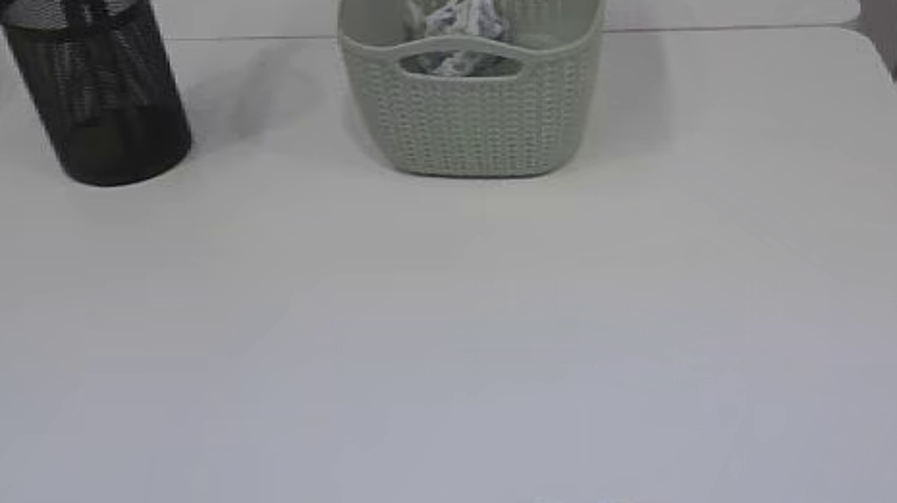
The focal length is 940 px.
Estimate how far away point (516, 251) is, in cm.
53.5
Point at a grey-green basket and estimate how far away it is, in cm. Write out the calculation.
Position in the image: (473, 105)
Edges: (340, 45), (600, 45)
Size in pixels = 600 − 340 = 260 px
Real size ≈ 14.5 cm
Distance from the camera = focal length × real size ÷ size in pixels = 940 × 14.5 ÷ 260 = 52.4 cm
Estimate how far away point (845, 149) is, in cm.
60.7
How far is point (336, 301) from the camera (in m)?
0.505
